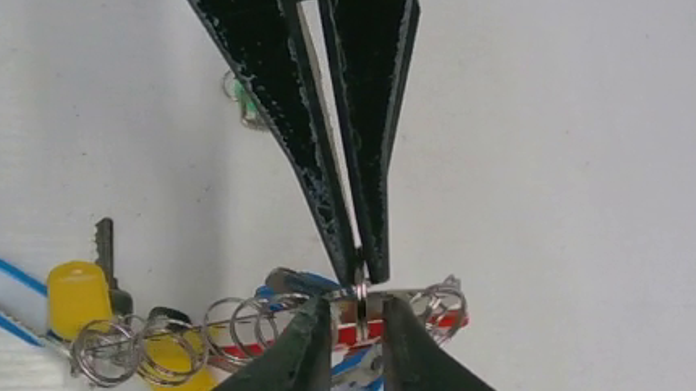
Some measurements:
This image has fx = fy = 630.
I'm curious how wide the yellow-capped key at column 78, row 288 is.
Answer:
2.3 centimetres
Estimate the camera's range to the yellow-capped key at column 78, row 288.
Answer:
25.1 centimetres
